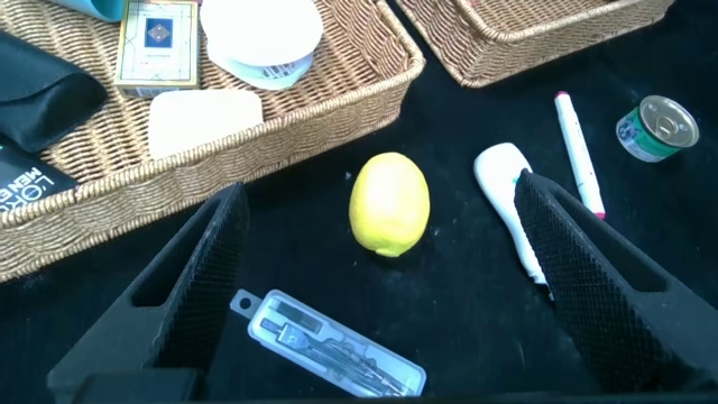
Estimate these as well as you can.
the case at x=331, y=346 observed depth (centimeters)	25
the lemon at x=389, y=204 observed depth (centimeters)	26
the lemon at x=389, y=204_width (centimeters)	6
